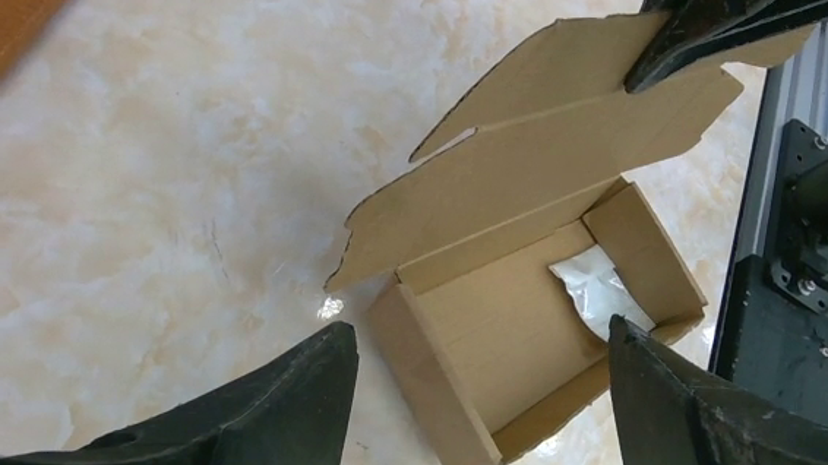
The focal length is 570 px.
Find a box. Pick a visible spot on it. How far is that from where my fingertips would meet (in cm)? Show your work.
Where the fingertips would meet: at (479, 334), depth ≈ 14.9 cm
Box: at (518, 187), depth ≈ 24.8 cm
Ahead = object depth - fingertip depth = 24.8 - 14.9 = 9.9 cm
Right of the fingertips ≈ 1.8 cm
Down from the fingertips ≈ -5.1 cm
Total distance = sqrt(ahead^2 + right^2 + down^2) = sqrt(9.9^2 + 1.8^2 + (-5.1)^2) = 11.3 cm
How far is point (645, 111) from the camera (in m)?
0.259
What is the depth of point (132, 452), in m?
0.065
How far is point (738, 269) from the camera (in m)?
0.452
